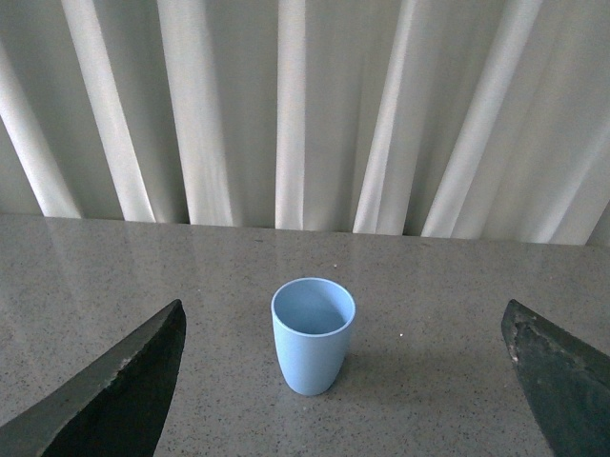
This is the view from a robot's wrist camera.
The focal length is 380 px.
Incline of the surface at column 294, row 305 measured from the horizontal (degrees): 82
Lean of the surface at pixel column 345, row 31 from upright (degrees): 3
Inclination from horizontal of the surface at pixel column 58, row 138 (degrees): 87
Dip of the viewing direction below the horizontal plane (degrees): 31
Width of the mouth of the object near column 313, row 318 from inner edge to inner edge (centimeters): 7.5
